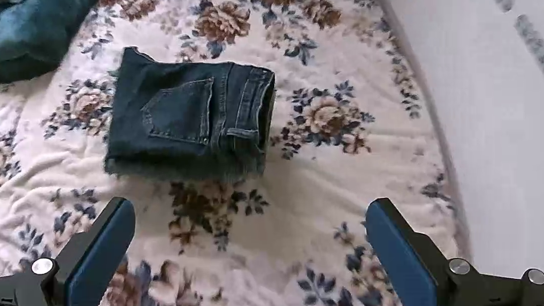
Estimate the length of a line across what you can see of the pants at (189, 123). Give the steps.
Actual size ≈ 19.2 cm
Endpoints: (181, 181), (199, 62)
Apparent size = √((199 - 181)² + (181 - 62)²) = 120 px
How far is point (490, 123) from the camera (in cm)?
49.1
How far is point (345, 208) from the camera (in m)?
0.510
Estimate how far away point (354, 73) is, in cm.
69.1
